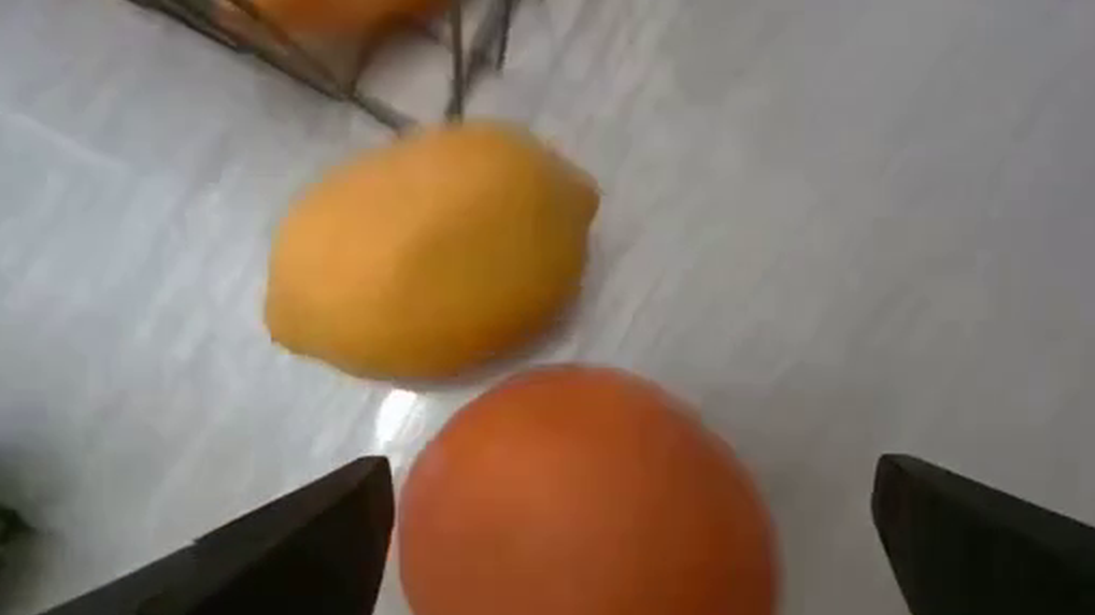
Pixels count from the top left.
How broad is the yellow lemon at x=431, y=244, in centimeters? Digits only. 6.6
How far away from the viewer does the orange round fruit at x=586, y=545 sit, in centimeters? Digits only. 12.0
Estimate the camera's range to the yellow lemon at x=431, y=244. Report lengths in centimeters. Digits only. 14.1
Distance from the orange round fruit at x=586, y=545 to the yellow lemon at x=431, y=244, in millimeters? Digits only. 67
